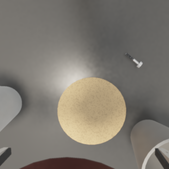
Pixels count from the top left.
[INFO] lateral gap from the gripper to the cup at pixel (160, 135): right by 7.5cm
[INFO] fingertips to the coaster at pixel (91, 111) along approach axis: 10.7cm
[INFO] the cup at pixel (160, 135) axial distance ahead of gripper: 4.0cm
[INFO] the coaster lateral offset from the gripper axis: right by 0.4cm
